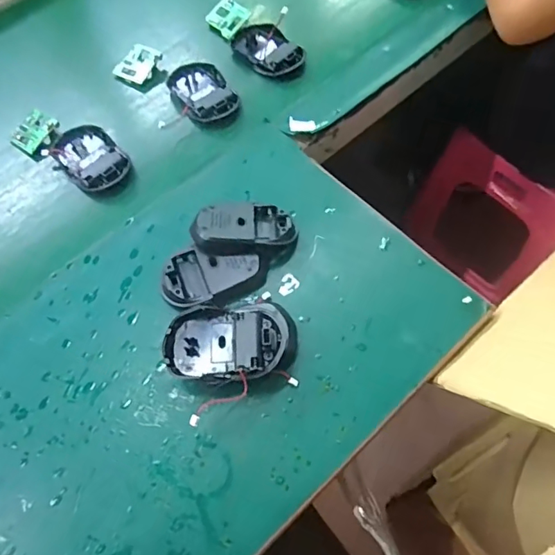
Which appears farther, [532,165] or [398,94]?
[532,165]

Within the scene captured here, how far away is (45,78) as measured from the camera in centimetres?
68.6

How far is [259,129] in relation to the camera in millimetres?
541

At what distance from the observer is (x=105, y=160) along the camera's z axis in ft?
1.736

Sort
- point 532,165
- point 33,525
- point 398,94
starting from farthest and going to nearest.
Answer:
1. point 532,165
2. point 398,94
3. point 33,525

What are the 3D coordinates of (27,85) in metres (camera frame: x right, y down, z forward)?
(-0.336, -0.258, 0.676)

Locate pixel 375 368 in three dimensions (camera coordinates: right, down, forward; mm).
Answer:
(81, 76, 419)

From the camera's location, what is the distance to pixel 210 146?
0.538 m

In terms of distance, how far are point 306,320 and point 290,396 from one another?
68mm

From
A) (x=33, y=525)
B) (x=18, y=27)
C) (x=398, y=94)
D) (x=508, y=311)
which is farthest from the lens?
(x=18, y=27)

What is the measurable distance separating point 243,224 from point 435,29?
0.360 m

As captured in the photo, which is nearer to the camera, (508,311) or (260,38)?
(508,311)

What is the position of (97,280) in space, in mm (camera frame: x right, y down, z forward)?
(-166, 3, 467)

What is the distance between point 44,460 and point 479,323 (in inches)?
14.70

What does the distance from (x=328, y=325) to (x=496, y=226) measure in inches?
26.07

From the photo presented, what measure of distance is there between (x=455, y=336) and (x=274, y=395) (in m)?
0.162

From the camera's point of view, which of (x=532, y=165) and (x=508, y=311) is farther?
(x=532, y=165)

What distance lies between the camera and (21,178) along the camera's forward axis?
0.539m

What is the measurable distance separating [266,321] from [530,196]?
2.087 ft

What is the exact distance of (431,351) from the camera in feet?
1.395

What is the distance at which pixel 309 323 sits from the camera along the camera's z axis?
439mm

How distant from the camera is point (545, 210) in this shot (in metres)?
0.826

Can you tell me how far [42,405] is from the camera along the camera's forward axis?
41.4 cm
